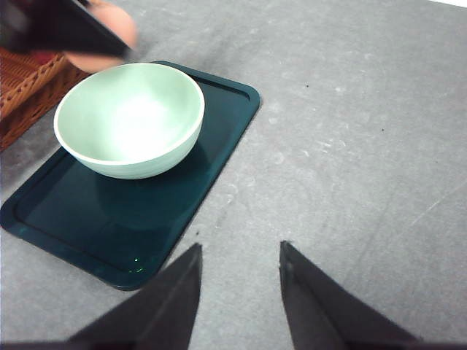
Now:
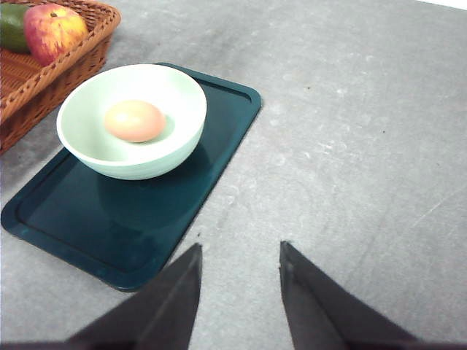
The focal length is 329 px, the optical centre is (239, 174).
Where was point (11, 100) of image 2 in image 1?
[8, 98]
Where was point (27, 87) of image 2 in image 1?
[24, 85]
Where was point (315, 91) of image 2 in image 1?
[314, 89]
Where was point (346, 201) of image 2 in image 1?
[345, 199]
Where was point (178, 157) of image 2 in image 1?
[174, 157]
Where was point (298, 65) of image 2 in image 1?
[297, 63]
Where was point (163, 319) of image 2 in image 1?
on the gripper
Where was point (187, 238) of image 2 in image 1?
[185, 236]
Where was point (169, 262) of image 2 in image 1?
[168, 261]
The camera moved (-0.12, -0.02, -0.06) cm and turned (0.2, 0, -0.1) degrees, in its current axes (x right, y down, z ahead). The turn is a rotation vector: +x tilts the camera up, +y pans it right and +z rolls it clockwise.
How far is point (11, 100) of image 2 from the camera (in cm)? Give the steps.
Same point in image 1: (8, 98)
Lens distortion: small
Without the rotation = (8, 98) rotated by (-0.2, 0, 0.1) degrees = (8, 99)
Shift in x = 8 - 11 = -3 px, too small to triangulate
Depth ≈ 30.2 cm
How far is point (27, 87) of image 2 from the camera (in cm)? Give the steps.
Same point in image 1: (24, 85)
Lens distortion: small
Without the rotation = (24, 85) rotated by (-0.2, 0, 0.1) degrees = (24, 86)
Shift in x = 24 - 27 = -3 px, too small to triangulate
Depth ≈ 31.4 cm
